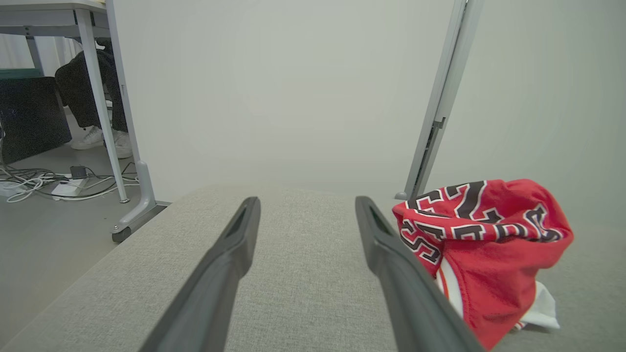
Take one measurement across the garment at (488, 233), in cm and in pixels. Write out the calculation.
Physical span ≈ 12.6 cm
Edges: (452, 185), (535, 294)
Apparent span = √((535 − 452)² + (294 − 185)²) = 137 px
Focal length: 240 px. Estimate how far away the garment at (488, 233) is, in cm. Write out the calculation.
Depth = focal length × physical span / apparent span = 240 × 12.6 / 137 = 22.1 cm
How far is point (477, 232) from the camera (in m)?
0.21
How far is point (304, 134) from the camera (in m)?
0.79
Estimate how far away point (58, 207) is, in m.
1.02
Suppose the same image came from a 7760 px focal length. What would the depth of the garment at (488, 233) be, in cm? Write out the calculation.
Depth = focal length × physical span / apparent span = 7760 × 12.6 / 137 = 713.7 cm
